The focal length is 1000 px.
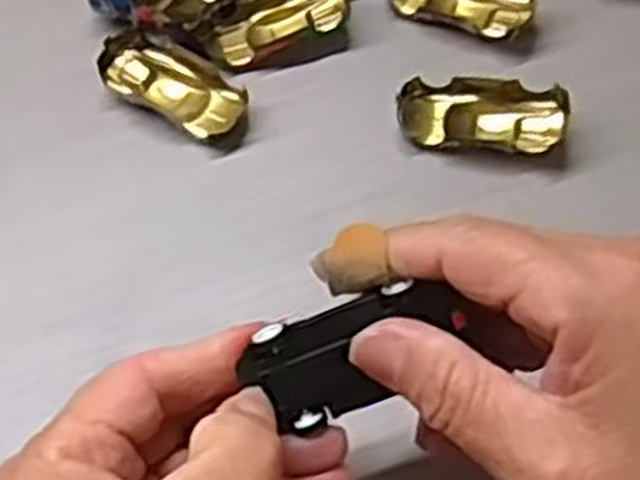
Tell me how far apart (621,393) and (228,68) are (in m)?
0.224

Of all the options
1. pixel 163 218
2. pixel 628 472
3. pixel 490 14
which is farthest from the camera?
pixel 490 14

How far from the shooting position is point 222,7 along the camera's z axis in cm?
42.4

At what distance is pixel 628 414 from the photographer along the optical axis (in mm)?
243

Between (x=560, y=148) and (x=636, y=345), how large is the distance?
0.162 m

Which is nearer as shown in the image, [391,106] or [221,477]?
[221,477]

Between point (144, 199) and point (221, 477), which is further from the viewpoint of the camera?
point (144, 199)

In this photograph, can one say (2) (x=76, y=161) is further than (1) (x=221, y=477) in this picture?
Yes

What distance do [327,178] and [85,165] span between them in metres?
0.097

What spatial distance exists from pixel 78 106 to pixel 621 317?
9.83 inches

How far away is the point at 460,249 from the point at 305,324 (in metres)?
0.049

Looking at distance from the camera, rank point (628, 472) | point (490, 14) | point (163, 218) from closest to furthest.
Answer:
point (628, 472) < point (163, 218) < point (490, 14)

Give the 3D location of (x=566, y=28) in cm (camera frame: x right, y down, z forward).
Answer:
(10.4, -9.0, 42.4)

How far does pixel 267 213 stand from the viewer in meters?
0.388

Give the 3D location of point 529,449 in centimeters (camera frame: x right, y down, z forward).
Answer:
(5.0, 5.0, 25.1)

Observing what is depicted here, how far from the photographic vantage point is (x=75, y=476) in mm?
254

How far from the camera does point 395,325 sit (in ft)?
0.887

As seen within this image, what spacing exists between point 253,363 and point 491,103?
6.78 inches

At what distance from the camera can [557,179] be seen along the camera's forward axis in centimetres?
38.8

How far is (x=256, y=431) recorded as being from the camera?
257 millimetres

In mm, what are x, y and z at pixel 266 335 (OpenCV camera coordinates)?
(-15, 26, 280)

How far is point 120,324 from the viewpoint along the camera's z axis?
366 mm

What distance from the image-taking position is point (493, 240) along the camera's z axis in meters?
0.258
